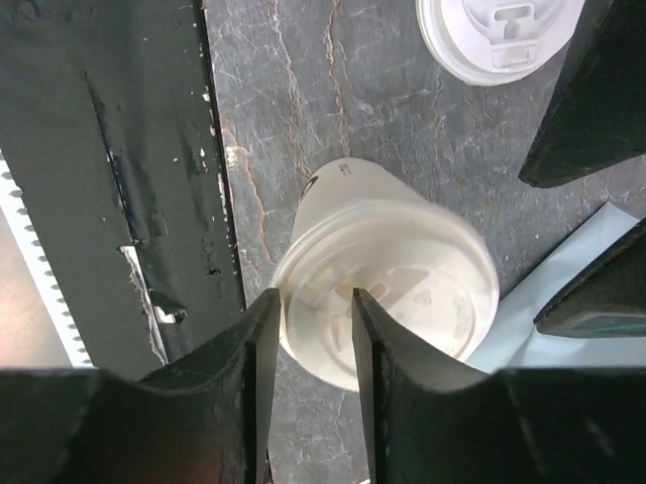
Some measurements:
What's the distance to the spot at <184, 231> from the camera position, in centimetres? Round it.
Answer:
25 cm
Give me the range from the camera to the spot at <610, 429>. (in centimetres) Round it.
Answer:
3 cm
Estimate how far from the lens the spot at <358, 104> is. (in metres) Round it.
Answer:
0.23 m
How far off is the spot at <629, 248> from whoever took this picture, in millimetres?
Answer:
78 mm
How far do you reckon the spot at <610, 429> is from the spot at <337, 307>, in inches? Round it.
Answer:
5 in
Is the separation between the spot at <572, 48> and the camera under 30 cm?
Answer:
Yes
